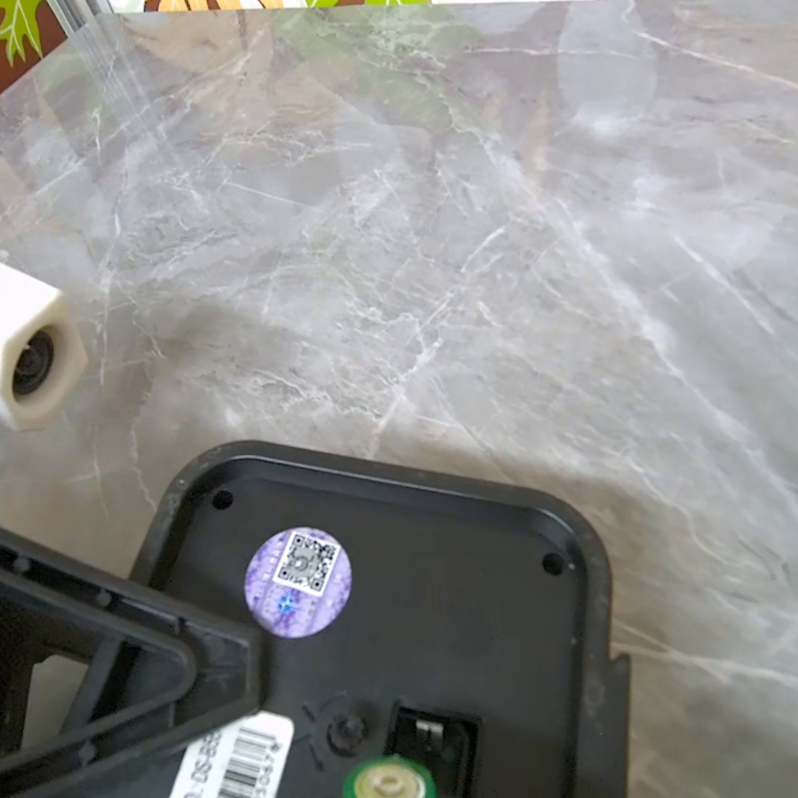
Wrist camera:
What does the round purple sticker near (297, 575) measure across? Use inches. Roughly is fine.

1 inch

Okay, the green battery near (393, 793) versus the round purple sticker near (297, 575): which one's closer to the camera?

the green battery

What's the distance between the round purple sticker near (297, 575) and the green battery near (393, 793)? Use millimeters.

65 millimeters

